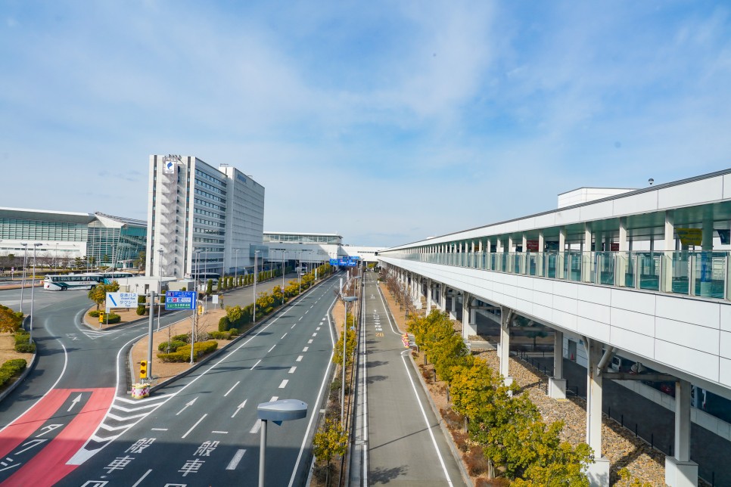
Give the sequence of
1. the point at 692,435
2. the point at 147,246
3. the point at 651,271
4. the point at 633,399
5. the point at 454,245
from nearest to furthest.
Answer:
the point at 651,271, the point at 692,435, the point at 633,399, the point at 454,245, the point at 147,246

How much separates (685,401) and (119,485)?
62.3ft

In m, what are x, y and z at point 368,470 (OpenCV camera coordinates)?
(0.13, 8.40, 15.45)

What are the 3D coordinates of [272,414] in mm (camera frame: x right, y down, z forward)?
(-1779, 3249, 7965)

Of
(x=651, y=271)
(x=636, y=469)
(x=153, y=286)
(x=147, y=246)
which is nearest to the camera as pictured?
(x=651, y=271)

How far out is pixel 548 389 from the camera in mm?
23047

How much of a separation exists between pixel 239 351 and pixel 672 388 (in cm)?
2911

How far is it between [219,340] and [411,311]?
1047 inches

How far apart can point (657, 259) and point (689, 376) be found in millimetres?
2976

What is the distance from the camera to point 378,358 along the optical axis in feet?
105

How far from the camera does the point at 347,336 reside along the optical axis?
28781mm

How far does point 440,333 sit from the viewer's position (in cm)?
2598

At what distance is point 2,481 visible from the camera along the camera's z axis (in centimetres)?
1416

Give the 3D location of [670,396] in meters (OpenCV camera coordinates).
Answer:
(15.71, 7.89, 21.53)

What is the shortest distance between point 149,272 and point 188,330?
4250cm

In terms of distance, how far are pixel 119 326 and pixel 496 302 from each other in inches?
1485

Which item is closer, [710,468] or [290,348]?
[710,468]

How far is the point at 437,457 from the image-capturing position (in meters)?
16.7

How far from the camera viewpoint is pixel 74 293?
6612cm

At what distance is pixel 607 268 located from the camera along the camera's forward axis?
12.0 meters

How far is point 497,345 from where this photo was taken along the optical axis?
34875 millimetres

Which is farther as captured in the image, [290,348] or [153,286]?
[153,286]

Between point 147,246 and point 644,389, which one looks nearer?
point 644,389
